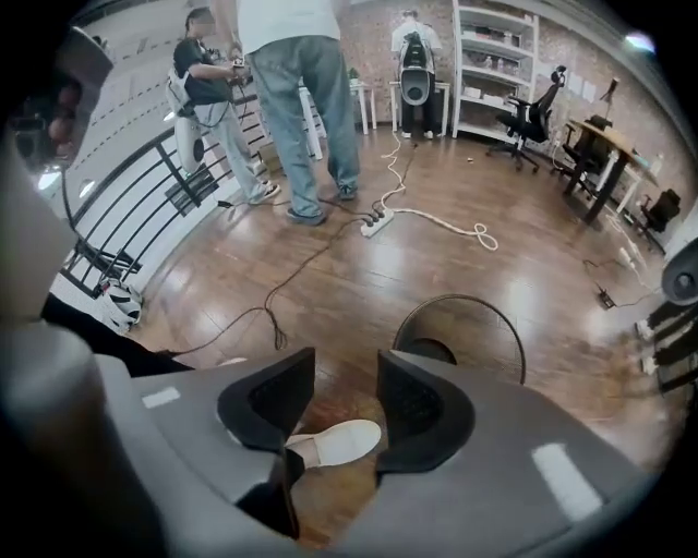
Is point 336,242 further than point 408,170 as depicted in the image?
No

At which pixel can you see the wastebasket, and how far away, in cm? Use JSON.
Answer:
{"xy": [464, 327], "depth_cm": 44.9}

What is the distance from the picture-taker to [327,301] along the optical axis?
591mm

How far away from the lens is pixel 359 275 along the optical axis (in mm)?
632

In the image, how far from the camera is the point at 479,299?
0.483 meters

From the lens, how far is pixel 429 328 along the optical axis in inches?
18.57

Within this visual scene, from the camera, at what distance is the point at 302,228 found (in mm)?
869

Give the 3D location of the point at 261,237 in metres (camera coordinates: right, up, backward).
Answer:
(-0.518, 0.216, -0.906)

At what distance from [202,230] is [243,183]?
2.085 feet

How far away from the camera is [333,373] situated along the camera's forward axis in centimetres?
44.7

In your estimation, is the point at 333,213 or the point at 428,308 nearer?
the point at 428,308

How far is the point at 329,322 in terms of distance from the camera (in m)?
0.544

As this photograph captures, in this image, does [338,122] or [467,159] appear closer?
[338,122]

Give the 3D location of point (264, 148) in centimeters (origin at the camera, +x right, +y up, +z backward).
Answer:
(-94.4, 140.9, -148.3)

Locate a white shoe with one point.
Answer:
(333, 441)

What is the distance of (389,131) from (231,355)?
316.7 centimetres

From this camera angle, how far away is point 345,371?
1.465ft

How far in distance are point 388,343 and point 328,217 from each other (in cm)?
70.6

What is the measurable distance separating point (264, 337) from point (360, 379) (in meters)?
0.372
